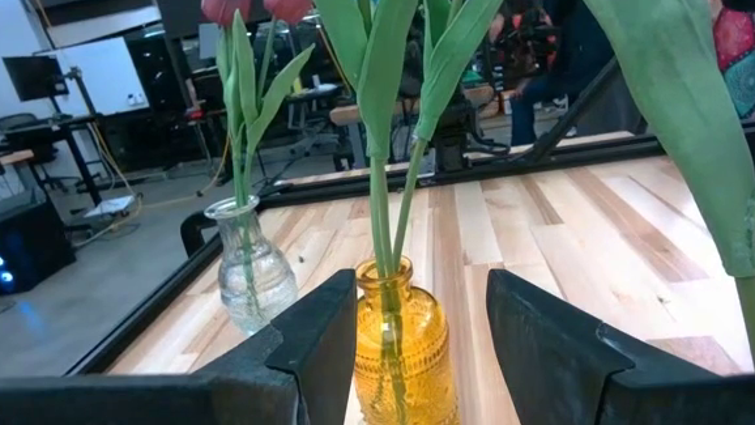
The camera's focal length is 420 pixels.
teleop check: sideways distance from claw to the stem seen at column 751, row 297? Right 3.2 inches.
The pink tulip seen at column 220, row 1 is the target. How far do I shift sideways and vertically to align? Left 5.6 inches and up 4.0 inches.
How much do I need to move up or down, in my own frame, to center the gripper on the yellow vase? Down 3.9 inches.
How far does the arm still need to advance before the fingertips are even with the pink tulip seen at column 220, row 1? 11.0 inches.
